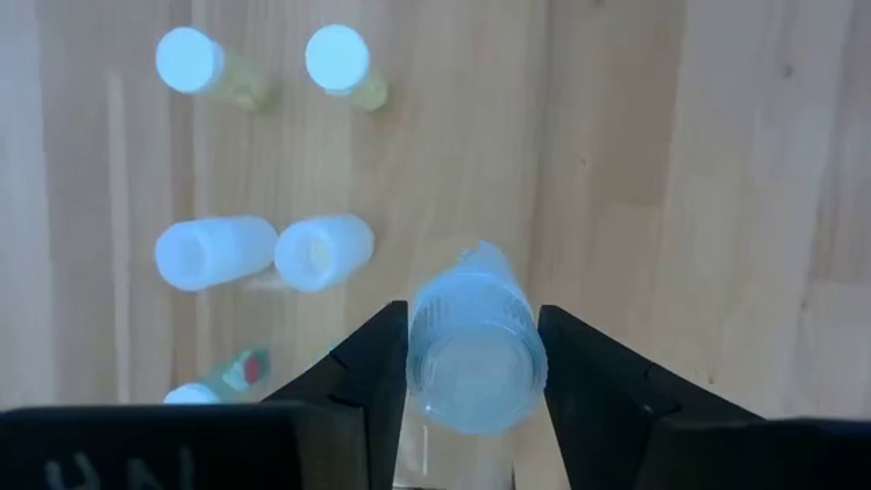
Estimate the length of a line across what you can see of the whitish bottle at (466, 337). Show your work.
Real size ≈ 4.1 cm
Opposite edges: (445, 271), (497, 434)
Apparent size = √((497 − 445)² + (434 − 271)²) = 171 px
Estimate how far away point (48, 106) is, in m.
0.30
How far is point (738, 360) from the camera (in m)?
0.29
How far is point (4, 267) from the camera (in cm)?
31.8
